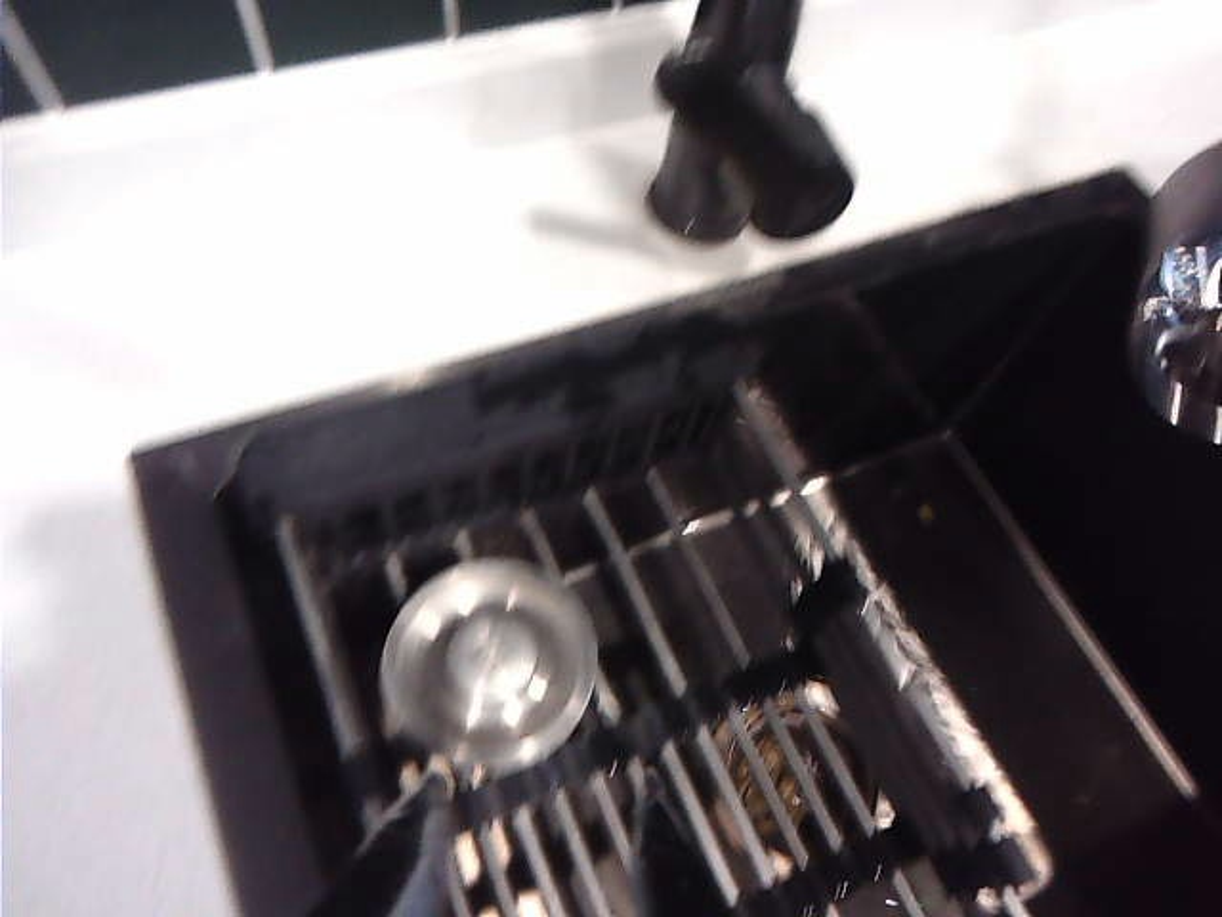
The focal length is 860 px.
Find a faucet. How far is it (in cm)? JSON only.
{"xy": [749, 157], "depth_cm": 29.0}
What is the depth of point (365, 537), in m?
0.362
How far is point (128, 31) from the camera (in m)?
0.313
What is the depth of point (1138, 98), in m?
0.500
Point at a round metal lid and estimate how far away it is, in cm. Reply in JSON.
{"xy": [489, 658], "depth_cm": 34.8}
